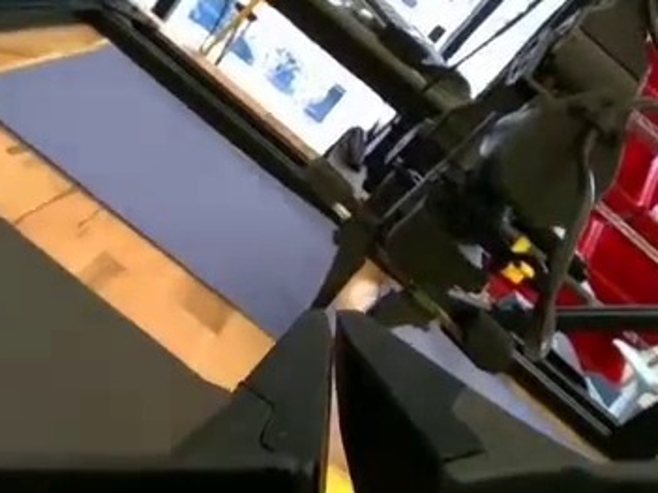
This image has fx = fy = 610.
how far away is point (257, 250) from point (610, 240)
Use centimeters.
251
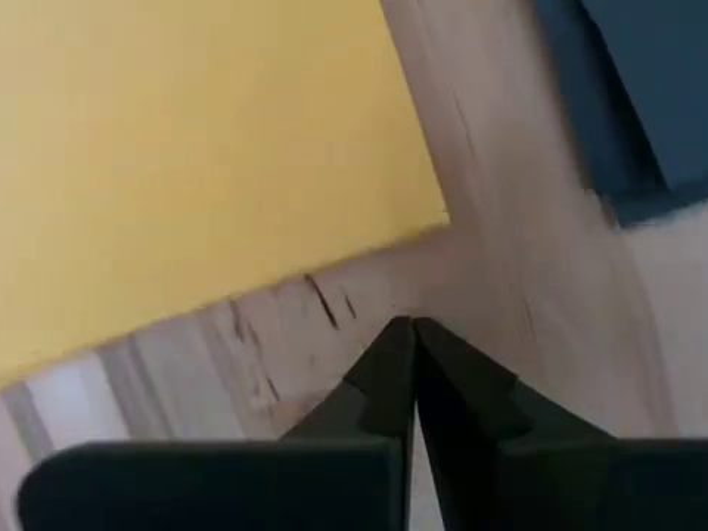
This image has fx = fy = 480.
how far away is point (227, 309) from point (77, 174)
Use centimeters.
5
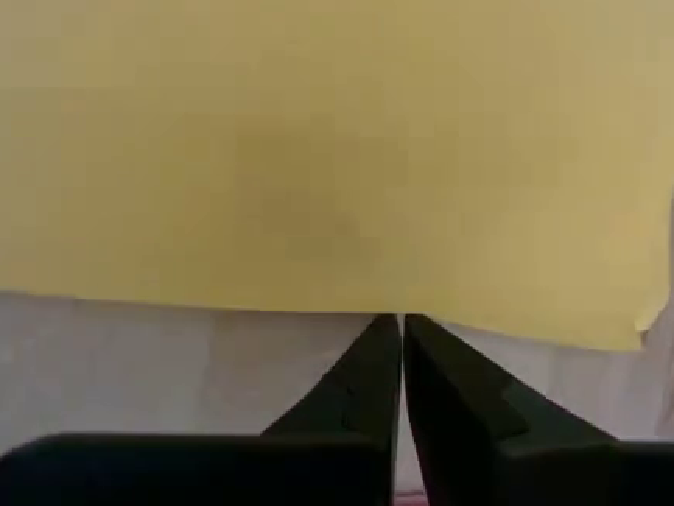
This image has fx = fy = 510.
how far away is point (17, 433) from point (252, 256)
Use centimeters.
6
